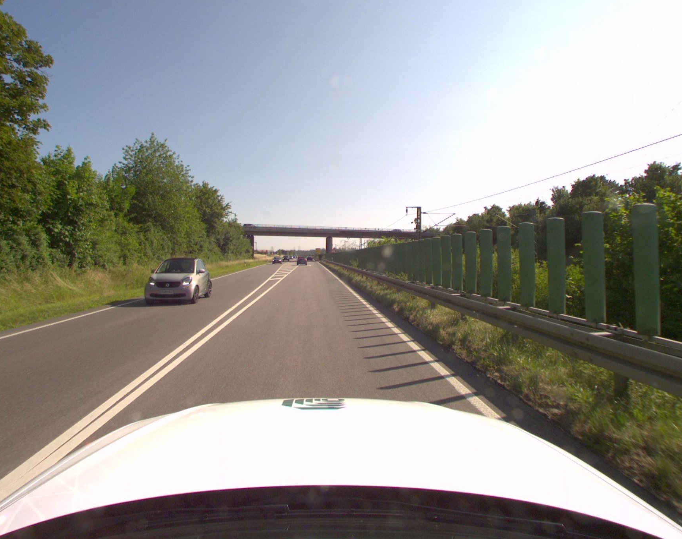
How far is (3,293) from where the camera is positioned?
11.2 meters

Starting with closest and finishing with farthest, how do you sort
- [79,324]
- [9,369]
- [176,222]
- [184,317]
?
[9,369] < [79,324] < [184,317] < [176,222]

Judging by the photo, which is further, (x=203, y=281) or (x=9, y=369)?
(x=203, y=281)

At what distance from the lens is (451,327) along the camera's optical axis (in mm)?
7827

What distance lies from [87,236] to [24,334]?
34.8ft

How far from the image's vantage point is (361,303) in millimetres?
12715

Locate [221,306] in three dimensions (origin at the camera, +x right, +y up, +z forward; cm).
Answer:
(-377, -113, 1165)

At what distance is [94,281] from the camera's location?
16944mm

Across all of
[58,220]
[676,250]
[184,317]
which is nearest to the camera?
[184,317]

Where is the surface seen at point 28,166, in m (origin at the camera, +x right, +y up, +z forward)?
(-10.43, 3.38, 11.75)

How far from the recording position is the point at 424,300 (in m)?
11.7

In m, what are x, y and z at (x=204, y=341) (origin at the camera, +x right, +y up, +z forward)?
(-2.53, -1.30, 6.87)

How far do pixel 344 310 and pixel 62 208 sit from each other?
45.2ft

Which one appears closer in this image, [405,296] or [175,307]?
[175,307]

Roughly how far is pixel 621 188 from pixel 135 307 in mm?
61329

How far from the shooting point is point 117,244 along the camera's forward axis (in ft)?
74.1

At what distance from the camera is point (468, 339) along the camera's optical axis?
22.3 feet

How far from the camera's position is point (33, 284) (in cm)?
1284

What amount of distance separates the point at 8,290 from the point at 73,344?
781cm

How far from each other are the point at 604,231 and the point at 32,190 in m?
17.4

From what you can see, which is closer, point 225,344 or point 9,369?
point 9,369

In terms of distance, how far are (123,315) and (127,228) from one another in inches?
629

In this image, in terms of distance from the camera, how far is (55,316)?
9.76 m
